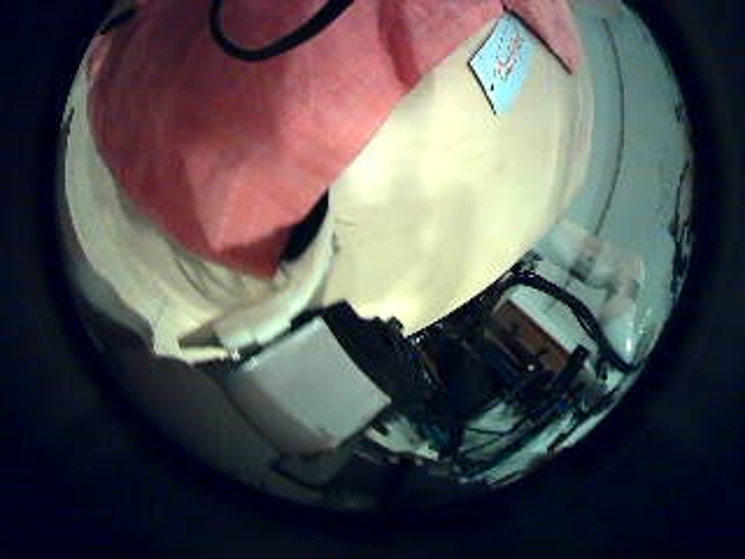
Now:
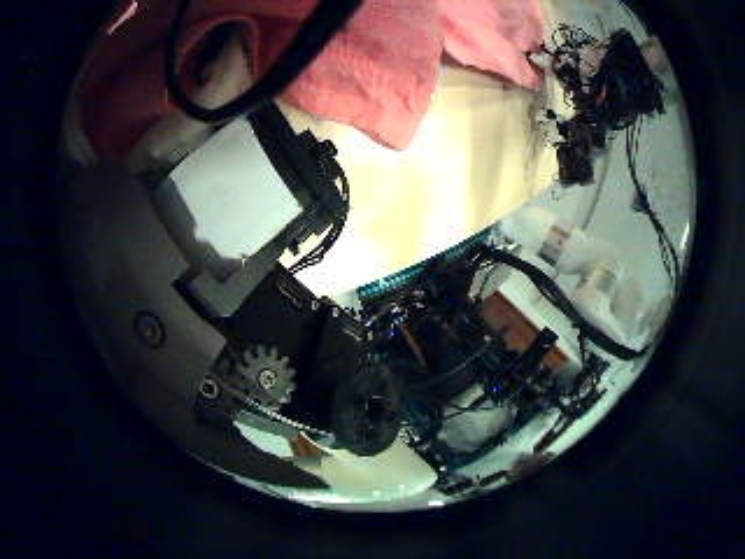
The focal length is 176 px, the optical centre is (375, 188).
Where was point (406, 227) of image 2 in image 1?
[465, 270]
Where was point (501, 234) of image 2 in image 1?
[531, 252]
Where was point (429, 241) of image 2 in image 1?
[481, 278]
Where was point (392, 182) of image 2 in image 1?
[464, 222]
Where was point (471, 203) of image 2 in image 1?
[524, 230]
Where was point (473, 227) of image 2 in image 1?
[519, 253]
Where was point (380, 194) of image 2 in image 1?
[449, 239]
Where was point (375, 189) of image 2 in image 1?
[445, 234]
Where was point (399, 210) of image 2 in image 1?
[463, 254]
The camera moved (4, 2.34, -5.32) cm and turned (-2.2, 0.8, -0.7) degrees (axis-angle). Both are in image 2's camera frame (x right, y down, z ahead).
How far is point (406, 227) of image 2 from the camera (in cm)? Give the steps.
In image 1: (465, 270)
Lens distortion: too large to triangulate
Depth ≈ 18.8 cm
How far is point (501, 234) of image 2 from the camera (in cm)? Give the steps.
In image 1: (531, 252)
Lens distortion: too large to triangulate
Depth ≈ 34.9 cm
